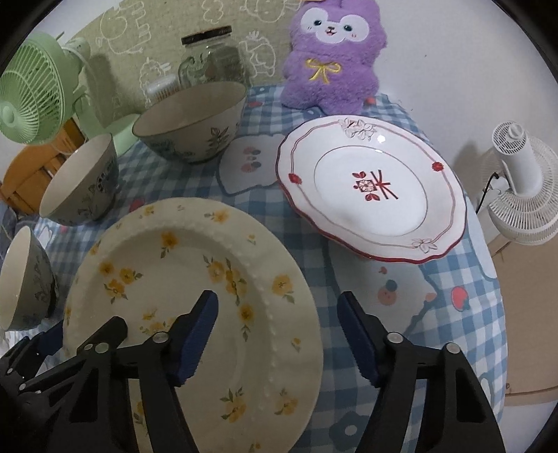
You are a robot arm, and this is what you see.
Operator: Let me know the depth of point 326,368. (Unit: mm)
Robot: Somewhere near 116 mm.
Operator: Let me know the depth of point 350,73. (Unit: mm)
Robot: Somewhere near 197 mm.
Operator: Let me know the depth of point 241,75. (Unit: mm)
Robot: Somewhere near 251 mm.
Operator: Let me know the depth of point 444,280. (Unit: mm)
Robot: Somewhere near 137 mm.
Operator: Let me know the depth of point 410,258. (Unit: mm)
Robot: Somewhere near 116 mm.
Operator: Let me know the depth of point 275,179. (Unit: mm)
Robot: Somewhere near 196 mm.
